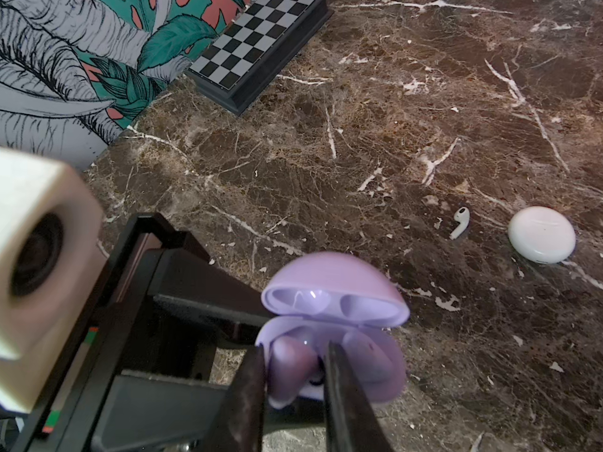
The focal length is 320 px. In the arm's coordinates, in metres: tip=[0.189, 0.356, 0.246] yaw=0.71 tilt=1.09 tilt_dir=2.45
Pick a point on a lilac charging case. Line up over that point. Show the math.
Lilac charging case: at (332, 294)
Spot straight below the gripper: (289, 362)
Gap right in the picture ≈ 0.014 m
Gap up in the picture ≈ 0.018 m
Picture right, in the arm's axes = (cos(yaw), sin(yaw)) = (cos(0.71), sin(0.71)) = (0.758, 0.652)
Picture up, in the arm's axes = (-sin(yaw), cos(yaw)) = (-0.652, 0.758)
Move = gap right * picture right + gap up * picture up = 0.014 * (0.758, 0.652) + 0.018 * (-0.652, 0.758) = (-0.001, 0.023) m
Target = tip + move = (0.189, 0.356) + (-0.001, 0.023) = (0.188, 0.379) m
Distance to move = sqrt((-0.001)^2 + 0.023^2) = 0.023 m
Lined up already (within 0.02 m)? 0.023 >= 0.02, so no
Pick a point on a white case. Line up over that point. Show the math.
White case: at (540, 235)
Spot straight below the gripper: (289, 362)
Gap right in the picture ≈ 0.172 m
Gap up in the picture ≈ 0.109 m
Picture right, in the arm's axes = (cos(yaw), sin(yaw)) = (cos(0.71), sin(0.71)) = (0.758, 0.652)
Picture up, in the arm's axes = (-sin(yaw), cos(yaw)) = (-0.652, 0.758)
Move = gap right * picture right + gap up * picture up = 0.172 * (0.758, 0.652) + 0.109 * (-0.652, 0.758) = (0.059, 0.195) m
Target = tip + move = (0.189, 0.356) + (0.059, 0.195) = (0.248, 0.551) m
Distance to move = sqrt(0.059^2 + 0.195^2) = 0.204 m
Lined up already (within 0.02 m)? 0.204 >= 0.02, so no
